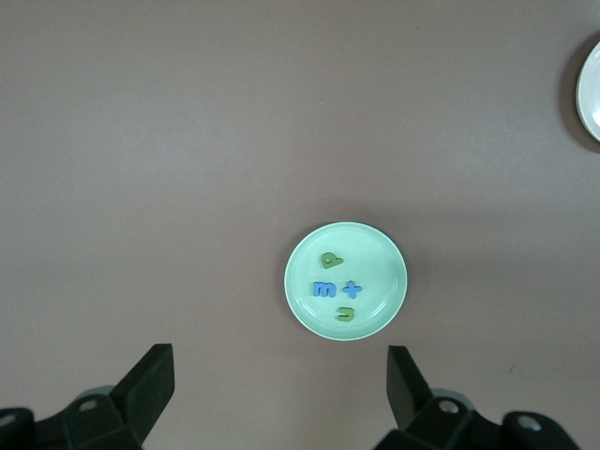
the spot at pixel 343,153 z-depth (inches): 23.2
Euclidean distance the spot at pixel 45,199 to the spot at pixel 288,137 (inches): 16.3
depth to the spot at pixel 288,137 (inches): 23.0
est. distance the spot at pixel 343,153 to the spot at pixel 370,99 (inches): 3.7
